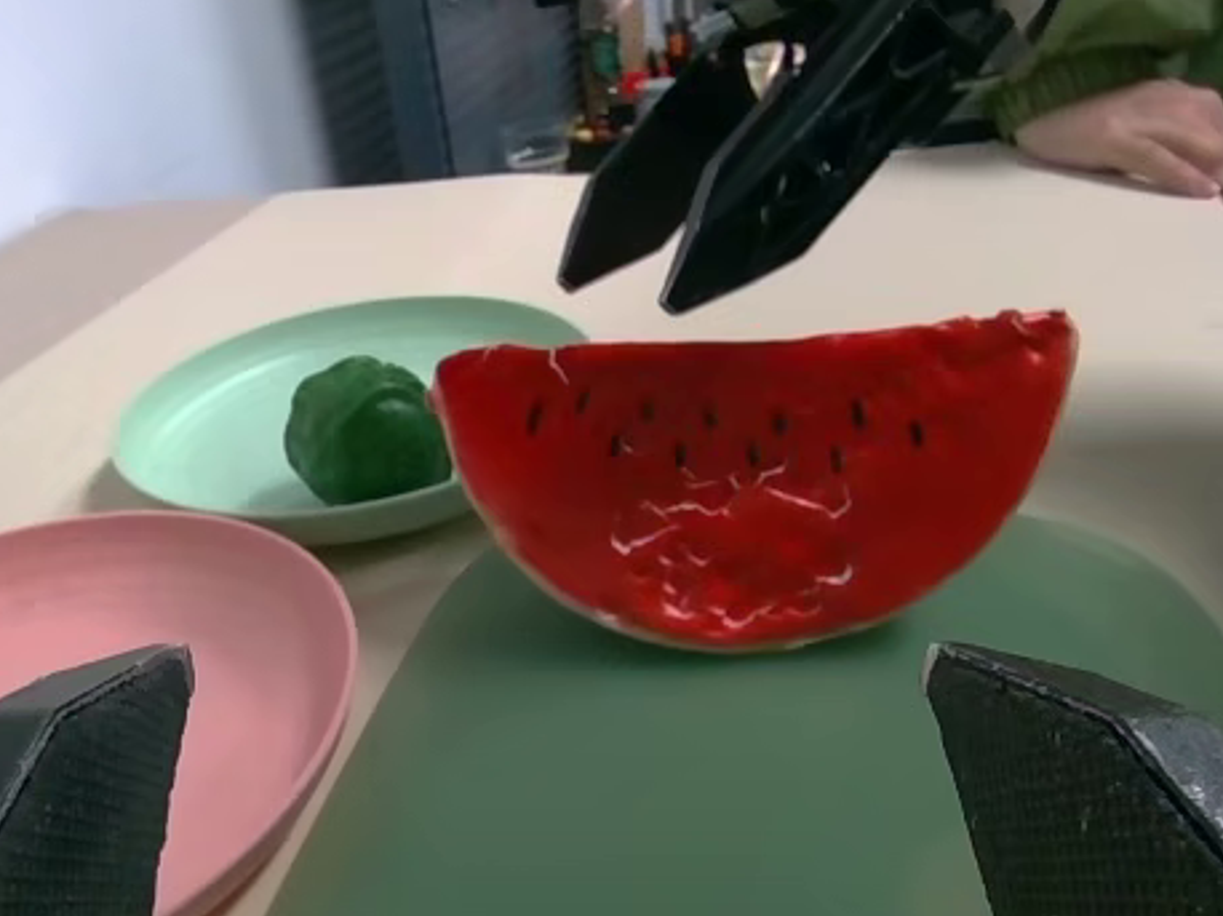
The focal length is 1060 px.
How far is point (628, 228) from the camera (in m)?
0.305
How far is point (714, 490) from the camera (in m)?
0.273
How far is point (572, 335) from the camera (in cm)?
44.2
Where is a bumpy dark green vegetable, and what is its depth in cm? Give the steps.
Position in the image: (364, 439)
Edge pixels: (340, 360), (380, 499)
Apparent size = √((380 − 340)² + (499 − 360)²) = 145 px
Physical size ≈ 5.0 cm
Distance = focal length × physical size / apparent size = 1060 × 5.0 / 145 = 36.6 cm
